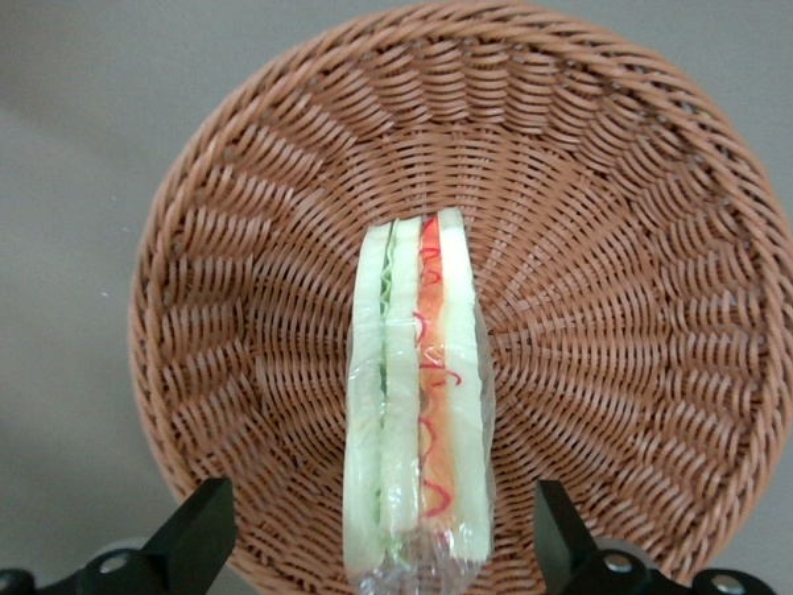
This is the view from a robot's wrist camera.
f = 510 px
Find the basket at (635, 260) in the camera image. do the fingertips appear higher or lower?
Lower
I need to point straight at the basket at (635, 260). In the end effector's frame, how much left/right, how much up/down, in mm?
Right by 117 millimetres; up by 68 millimetres
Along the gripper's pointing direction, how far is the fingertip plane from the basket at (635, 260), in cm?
10.2 centimetres
